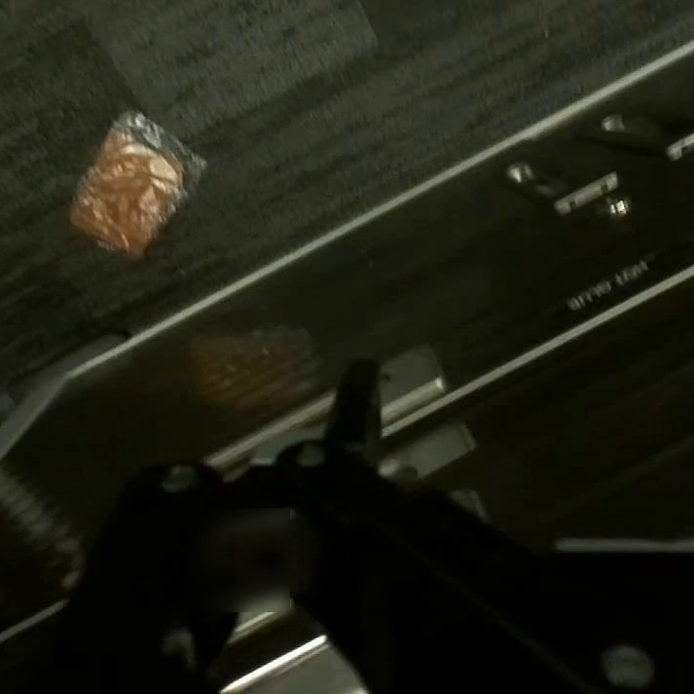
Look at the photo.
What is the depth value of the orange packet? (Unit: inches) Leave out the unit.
40.0

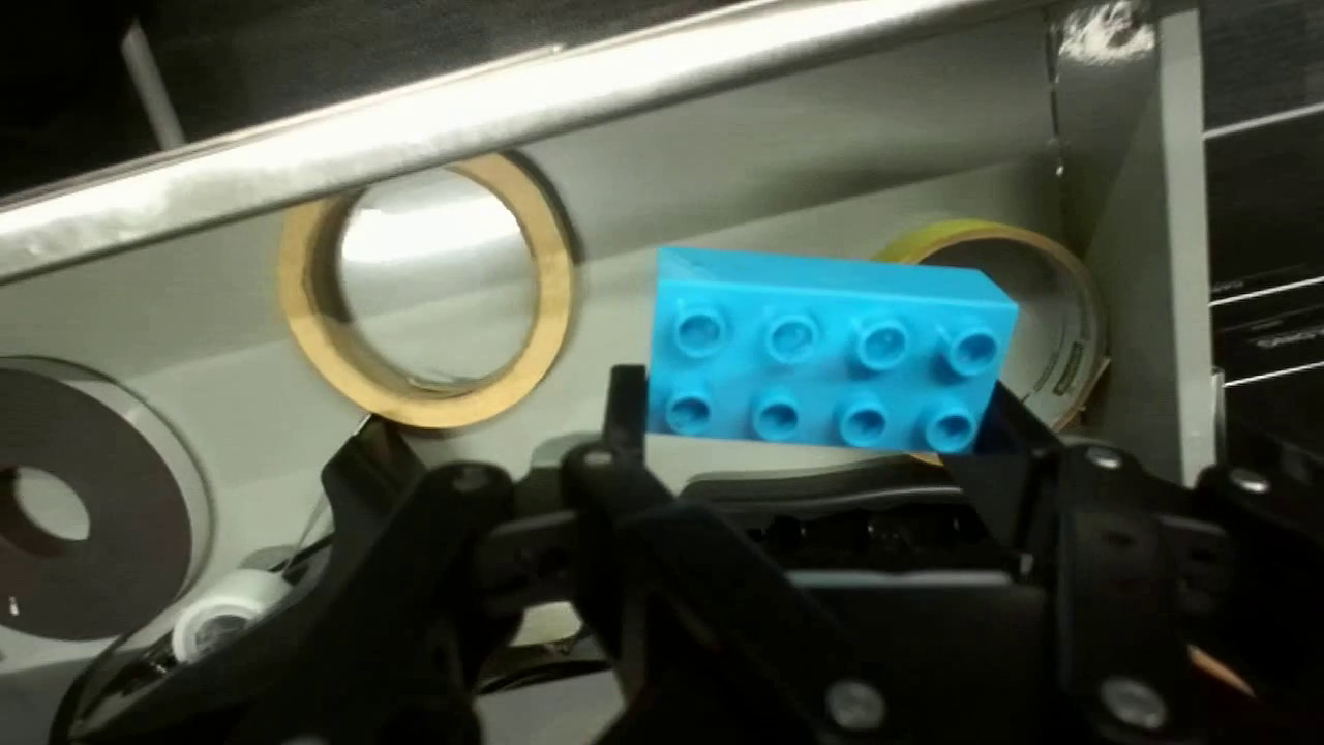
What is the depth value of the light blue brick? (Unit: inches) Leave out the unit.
5.8

